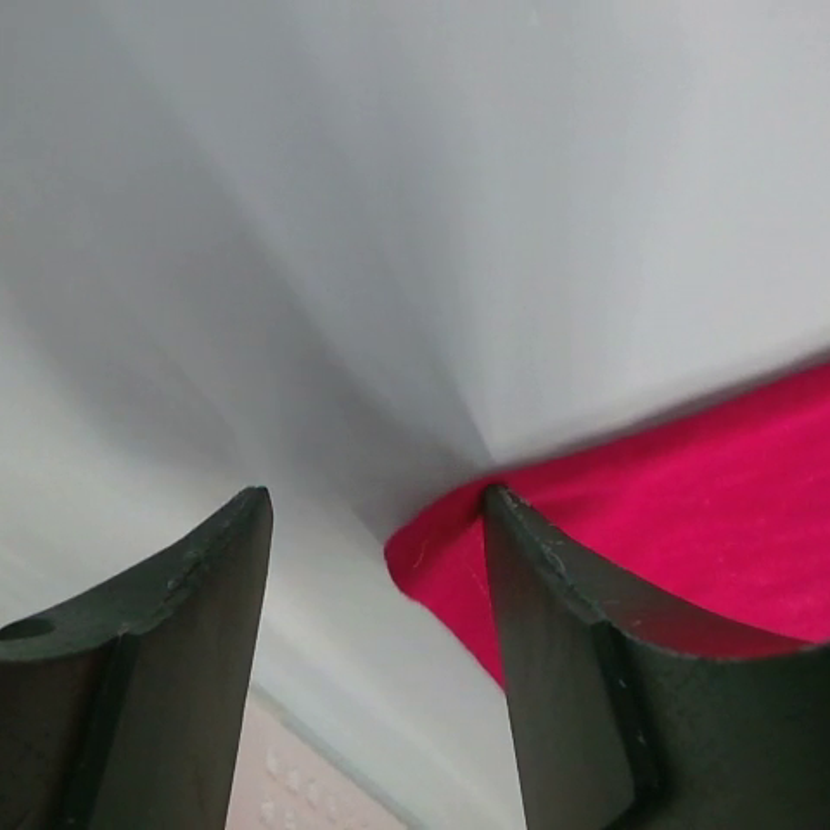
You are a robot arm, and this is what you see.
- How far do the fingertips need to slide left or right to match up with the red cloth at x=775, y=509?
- That's 8.5 cm to the right.
